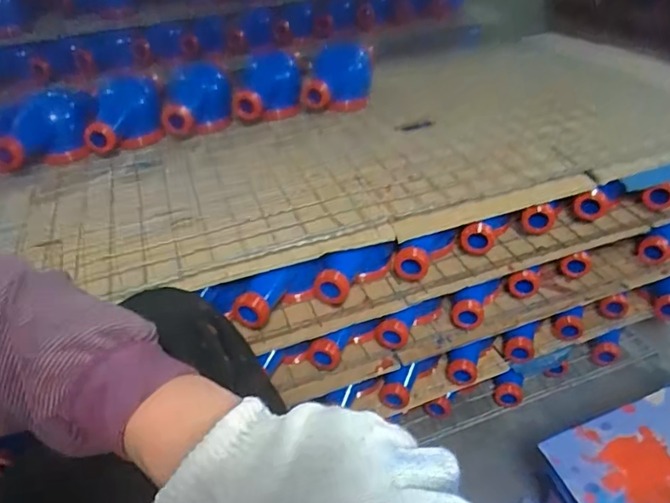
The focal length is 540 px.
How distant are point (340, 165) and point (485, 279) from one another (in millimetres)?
242

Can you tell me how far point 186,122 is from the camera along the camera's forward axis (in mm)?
828

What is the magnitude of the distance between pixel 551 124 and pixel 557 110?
48 millimetres

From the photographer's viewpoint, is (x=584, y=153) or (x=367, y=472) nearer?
(x=367, y=472)

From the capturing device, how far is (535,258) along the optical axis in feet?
2.30

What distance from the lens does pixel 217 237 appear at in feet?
2.03

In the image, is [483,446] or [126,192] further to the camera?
[483,446]

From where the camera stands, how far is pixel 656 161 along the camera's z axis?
678mm

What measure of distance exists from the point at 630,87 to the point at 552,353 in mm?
410

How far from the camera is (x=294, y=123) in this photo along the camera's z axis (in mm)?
831

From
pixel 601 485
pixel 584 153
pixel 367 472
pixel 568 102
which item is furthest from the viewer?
pixel 568 102

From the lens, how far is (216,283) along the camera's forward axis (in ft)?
1.88

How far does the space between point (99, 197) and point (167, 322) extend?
33.7 cm

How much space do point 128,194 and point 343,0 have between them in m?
0.73

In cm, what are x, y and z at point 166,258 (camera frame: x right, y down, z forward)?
(-18.7, 0.8, 60.1)

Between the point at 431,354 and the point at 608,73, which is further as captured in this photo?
the point at 608,73

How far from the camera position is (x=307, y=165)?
2.374 ft

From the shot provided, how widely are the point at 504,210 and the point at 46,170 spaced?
0.65m

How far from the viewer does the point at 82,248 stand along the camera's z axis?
2.054 ft

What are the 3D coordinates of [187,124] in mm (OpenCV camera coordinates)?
(-226, -195, 830)

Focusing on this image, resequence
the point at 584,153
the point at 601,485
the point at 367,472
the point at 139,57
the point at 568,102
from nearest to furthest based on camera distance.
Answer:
the point at 367,472 → the point at 601,485 → the point at 584,153 → the point at 568,102 → the point at 139,57

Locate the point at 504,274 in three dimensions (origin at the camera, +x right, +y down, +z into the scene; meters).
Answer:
(0.219, 0.029, 0.700)

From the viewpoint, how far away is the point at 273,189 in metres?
0.70
